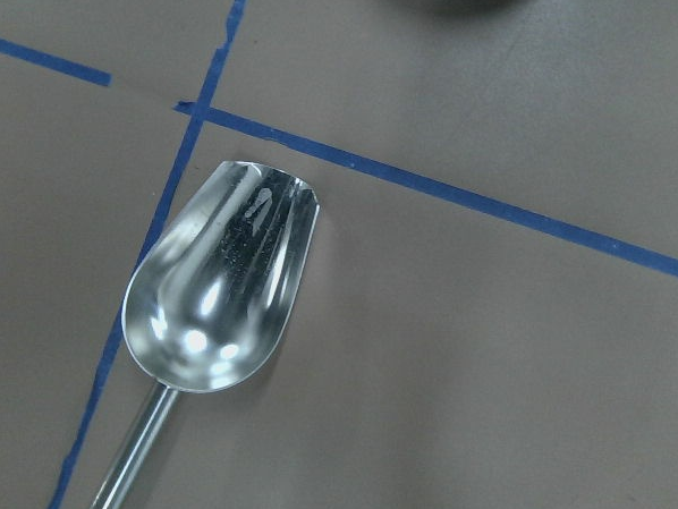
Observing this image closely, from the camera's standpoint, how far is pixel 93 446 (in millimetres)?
362

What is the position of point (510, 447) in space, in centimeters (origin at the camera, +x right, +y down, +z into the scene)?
(10.6, 11.9, 32.4)

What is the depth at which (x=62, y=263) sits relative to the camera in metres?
0.372

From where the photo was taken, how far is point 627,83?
0.324 meters

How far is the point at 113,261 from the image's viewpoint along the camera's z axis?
36.7 centimetres

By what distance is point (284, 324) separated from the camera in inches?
13.16

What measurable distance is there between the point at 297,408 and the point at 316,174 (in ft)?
0.508

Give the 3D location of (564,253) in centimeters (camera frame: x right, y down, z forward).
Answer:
(14.0, -0.1, 32.5)

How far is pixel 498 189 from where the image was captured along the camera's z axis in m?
0.332

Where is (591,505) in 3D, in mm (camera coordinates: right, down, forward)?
(152, 151, 316)

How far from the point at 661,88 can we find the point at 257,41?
26.2 centimetres

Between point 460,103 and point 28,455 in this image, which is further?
point 28,455

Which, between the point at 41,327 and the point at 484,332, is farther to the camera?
the point at 41,327

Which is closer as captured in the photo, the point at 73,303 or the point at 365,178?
the point at 365,178

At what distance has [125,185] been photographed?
369 millimetres

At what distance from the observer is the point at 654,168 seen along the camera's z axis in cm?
31.9

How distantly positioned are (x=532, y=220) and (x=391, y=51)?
0.144m

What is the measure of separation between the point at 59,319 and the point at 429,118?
0.951 feet

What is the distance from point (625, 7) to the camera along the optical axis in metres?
0.326

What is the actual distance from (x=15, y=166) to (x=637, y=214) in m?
0.425

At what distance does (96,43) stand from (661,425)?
45.2cm
